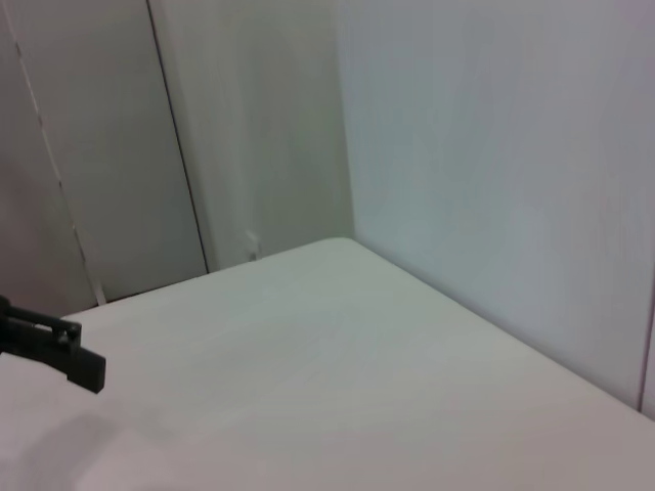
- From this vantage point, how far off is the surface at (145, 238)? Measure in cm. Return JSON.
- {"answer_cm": 174.7}
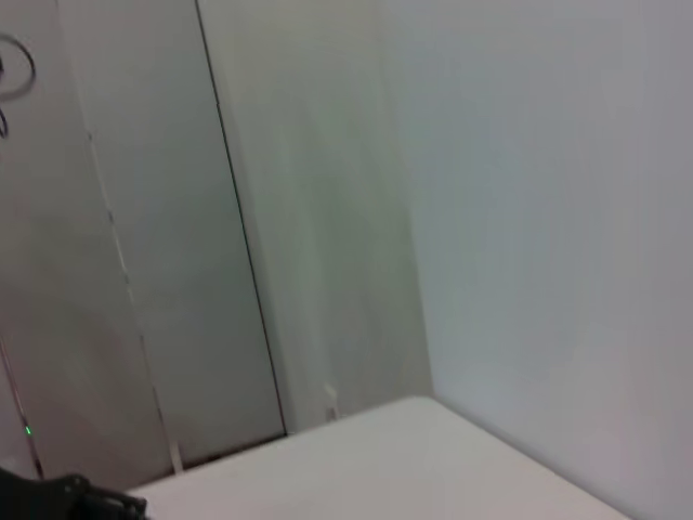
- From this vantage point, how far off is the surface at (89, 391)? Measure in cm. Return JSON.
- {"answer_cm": 174.9}
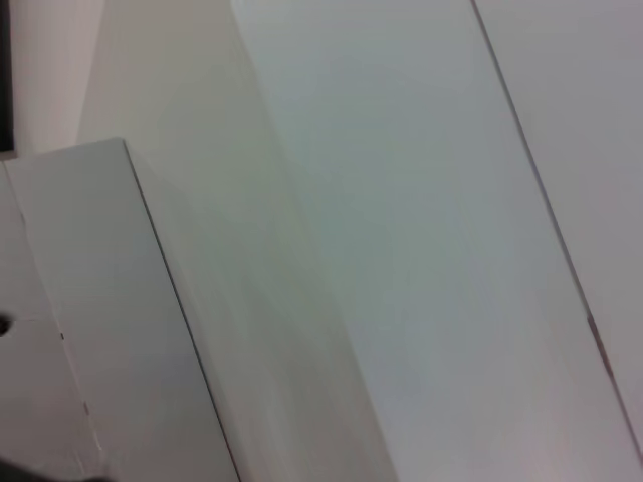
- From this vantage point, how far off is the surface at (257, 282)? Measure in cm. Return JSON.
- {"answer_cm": 108.6}
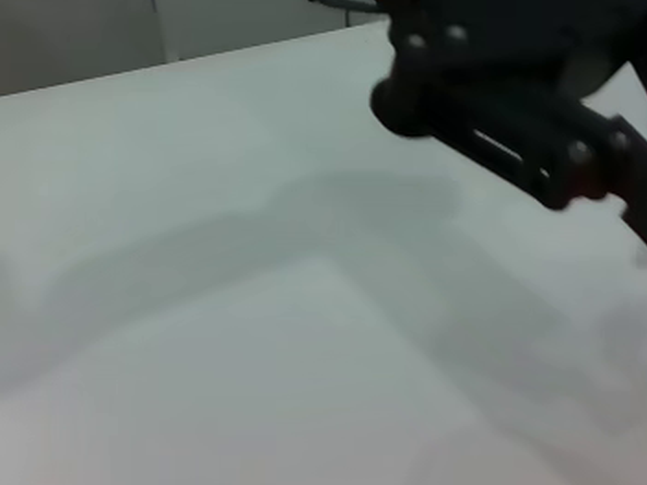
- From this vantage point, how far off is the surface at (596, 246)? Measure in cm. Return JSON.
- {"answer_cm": 54.3}
